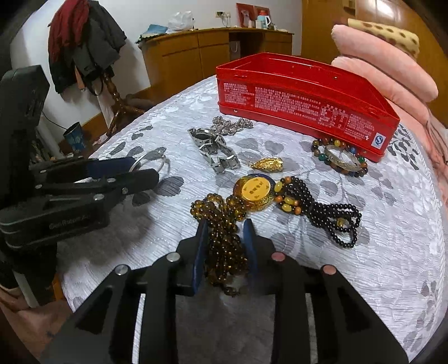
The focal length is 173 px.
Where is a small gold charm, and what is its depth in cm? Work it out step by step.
Position in the image: (267, 165)
Endpoints: (249, 165), (283, 165)
Size in the image = 283 - 249 = 34 px
True size ≈ 3.2 cm
Distance from the camera = focal length · true size / size in the image = 173 · 3.2 / 34 = 16.3 cm
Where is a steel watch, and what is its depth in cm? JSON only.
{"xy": [212, 148], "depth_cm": 16.5}
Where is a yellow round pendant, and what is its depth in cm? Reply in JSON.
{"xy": [255, 192], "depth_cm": 13.3}
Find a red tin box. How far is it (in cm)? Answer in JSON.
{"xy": [302, 101], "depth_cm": 16.4}
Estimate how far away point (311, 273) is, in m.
0.07
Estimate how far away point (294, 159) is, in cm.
16.7
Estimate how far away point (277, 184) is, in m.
0.12
